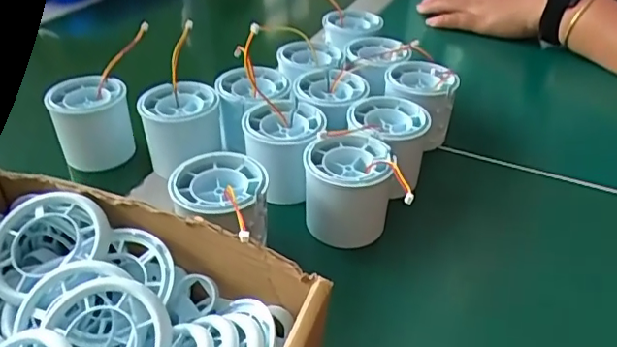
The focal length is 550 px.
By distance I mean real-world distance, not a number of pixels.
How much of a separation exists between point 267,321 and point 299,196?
14.4 cm

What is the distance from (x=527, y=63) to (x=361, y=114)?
0.317 metres

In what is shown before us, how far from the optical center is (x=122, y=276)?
0.789 feet

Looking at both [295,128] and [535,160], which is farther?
[535,160]

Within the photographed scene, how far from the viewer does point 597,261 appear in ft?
1.310

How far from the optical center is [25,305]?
0.794 feet

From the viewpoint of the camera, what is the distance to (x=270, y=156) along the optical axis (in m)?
0.355

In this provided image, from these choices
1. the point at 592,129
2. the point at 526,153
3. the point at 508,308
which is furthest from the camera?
the point at 526,153

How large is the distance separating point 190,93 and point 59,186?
141 mm

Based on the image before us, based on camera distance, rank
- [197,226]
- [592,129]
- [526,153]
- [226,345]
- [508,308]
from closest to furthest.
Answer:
[226,345] < [197,226] < [508,308] < [592,129] < [526,153]

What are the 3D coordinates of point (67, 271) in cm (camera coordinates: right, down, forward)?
(-10.8, 4.4, 24.6)

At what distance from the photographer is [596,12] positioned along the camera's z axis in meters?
0.534

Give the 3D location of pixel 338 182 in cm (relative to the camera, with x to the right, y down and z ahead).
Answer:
(1.7, 0.5, 31.2)

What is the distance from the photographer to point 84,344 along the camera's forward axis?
0.774 feet

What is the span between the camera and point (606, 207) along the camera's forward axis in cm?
39.3

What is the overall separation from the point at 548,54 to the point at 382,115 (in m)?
0.300

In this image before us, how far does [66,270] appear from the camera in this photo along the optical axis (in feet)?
0.809

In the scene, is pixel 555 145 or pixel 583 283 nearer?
pixel 583 283

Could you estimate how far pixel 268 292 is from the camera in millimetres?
257

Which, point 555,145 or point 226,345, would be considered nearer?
point 226,345

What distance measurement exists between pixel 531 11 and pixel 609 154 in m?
0.200

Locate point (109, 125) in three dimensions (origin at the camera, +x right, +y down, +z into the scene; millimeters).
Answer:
(-144, -35, 395)

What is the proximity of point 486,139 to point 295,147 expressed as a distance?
16.12 inches
